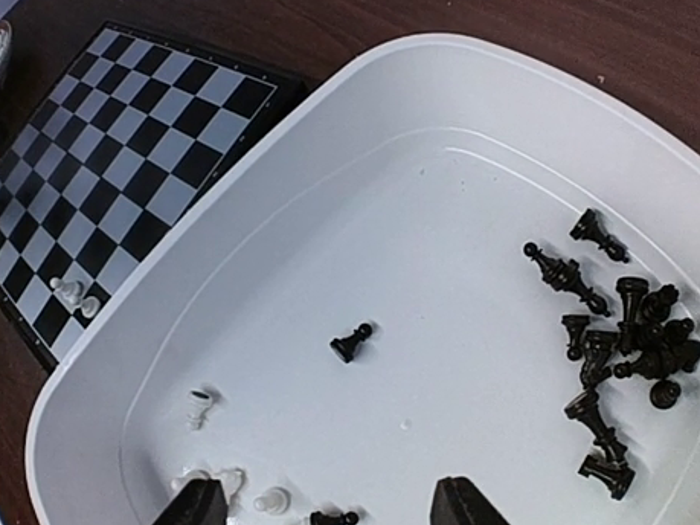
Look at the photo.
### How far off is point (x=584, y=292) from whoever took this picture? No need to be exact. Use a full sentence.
The photo places point (x=584, y=292) at a depth of 257 millimeters.

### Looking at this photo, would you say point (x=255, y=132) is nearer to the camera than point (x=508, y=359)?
No

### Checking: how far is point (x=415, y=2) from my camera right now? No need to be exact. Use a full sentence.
The distance from the camera to point (x=415, y=2) is 378 millimeters.

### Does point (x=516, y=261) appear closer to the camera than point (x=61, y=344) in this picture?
Yes

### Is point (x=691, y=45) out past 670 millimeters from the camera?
No

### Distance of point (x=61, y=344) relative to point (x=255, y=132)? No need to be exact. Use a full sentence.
The actual distance between point (x=255, y=132) and point (x=61, y=344) is close to 208 millimeters.

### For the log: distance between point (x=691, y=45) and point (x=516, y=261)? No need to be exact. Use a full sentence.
Measured in 3D, the distance from point (x=691, y=45) to point (x=516, y=261) is 225 millimeters.

